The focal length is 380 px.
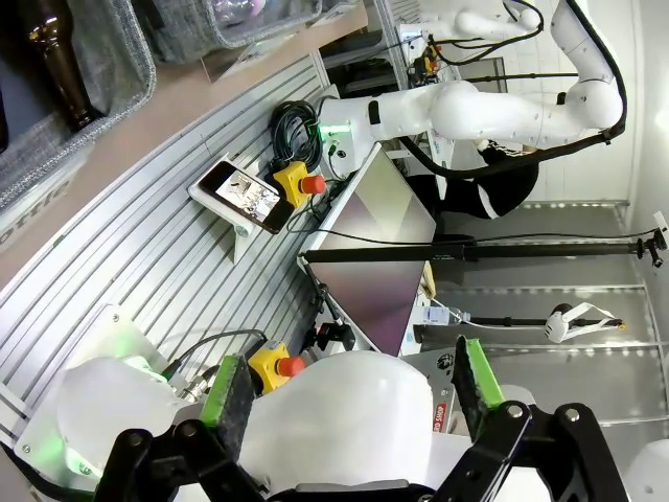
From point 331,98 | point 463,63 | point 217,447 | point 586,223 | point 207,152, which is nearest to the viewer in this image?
point 217,447

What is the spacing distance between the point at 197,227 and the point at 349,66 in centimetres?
186.6

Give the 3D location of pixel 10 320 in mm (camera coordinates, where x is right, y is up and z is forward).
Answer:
(-356, -69, 300)

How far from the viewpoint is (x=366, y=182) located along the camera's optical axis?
101.2cm

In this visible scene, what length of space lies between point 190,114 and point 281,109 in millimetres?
415

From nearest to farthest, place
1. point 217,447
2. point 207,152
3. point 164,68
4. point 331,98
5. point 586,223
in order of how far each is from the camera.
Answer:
point 217,447, point 164,68, point 207,152, point 331,98, point 586,223

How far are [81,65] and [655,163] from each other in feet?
12.197

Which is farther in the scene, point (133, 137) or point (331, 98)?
point (331, 98)

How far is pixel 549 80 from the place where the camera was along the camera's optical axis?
8.345 feet

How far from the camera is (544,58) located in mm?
2450

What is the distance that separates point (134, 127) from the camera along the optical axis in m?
0.316

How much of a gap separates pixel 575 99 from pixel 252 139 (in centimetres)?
67.8

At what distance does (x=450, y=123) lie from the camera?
0.759 metres

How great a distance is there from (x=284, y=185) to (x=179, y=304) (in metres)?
0.317

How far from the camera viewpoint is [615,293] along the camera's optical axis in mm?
2657

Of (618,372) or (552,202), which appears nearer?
(618,372)

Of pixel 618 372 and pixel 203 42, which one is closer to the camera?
pixel 203 42

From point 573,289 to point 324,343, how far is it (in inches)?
114.21

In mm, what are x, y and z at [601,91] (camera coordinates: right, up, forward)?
(536, 335, 578)

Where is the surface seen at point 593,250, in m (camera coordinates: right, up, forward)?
(0.402, 0.011, 0.499)

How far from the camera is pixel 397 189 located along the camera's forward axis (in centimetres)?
113.5

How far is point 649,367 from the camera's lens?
2.129 m

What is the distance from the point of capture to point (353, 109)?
85.1 centimetres
